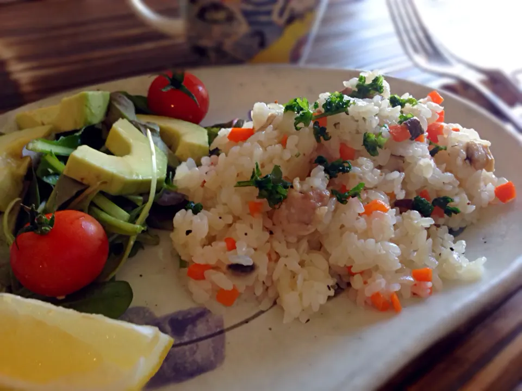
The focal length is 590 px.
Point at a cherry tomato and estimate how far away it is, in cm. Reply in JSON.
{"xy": [60, 254], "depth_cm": 19.1}
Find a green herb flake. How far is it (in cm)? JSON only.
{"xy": [268, 185], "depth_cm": 20.3}
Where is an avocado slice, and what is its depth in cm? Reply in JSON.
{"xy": [118, 164], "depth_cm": 21.8}
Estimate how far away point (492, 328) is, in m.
0.197
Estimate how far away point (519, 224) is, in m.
0.217
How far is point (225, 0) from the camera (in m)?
0.270
